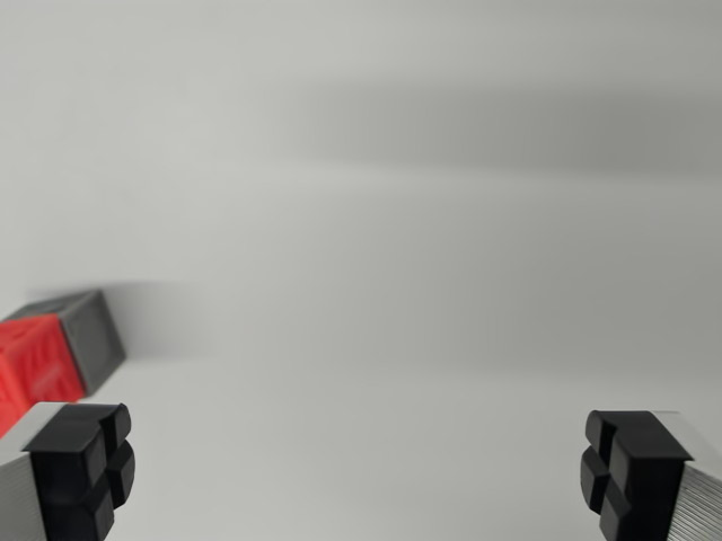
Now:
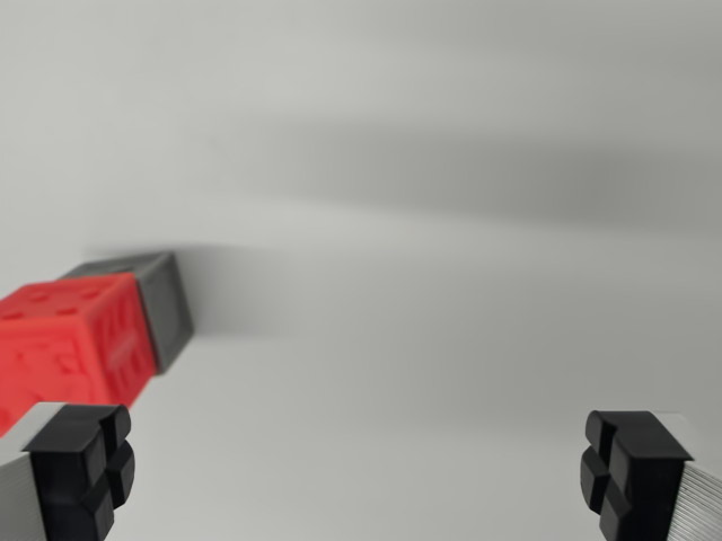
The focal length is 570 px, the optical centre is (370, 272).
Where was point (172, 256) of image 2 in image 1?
[99, 293]
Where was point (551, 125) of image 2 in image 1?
[411, 162]
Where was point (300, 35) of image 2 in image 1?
[189, 101]
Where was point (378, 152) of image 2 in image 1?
[267, 194]
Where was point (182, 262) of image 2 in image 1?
[109, 297]
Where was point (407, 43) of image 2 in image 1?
[281, 102]
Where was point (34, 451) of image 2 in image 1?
on the gripper
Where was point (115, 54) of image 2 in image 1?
[36, 127]
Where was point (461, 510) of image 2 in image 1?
[377, 497]
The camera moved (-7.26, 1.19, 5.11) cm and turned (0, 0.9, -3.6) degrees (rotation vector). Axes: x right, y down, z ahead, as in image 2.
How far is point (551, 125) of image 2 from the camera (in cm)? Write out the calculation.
In image 1: (411, 162)
Lens distortion: small
Corrected for the turn = (411, 162) rotated by (0, -0.9, 3.6) degrees = (409, 165)
Disparity in x = 409 - 551 = -142 px
Pixels from centre = 409 - 370 = 39 px
Depth = (focal length * move right - pixels from centre * move ahead) / disparity = (570 * (-7.26) - 39 * 5.11) / (-142) = (-4138.2 - 199.29) / (-142) = -4337.49 / (-142) = 30.5 cm
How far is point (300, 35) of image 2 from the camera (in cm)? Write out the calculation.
In image 1: (189, 101)
Lens distortion: small
Corrected for the turn = (189, 101) rotated by (0, -0.9, 3.6) degrees = (190, 89)
Disparity in x = 190 - 300 = -110 px
Pixels from centre = 190 - 370 = -180 px
Depth = (focal length * move right - pixels from centre * move ahead) / disparity = (570 * (-7.26) - (-180) * 5.11) / (-110) = (-4138.2 - (-919.8)) / (-110) = -3218.4 / (-110) = 29.3 cm
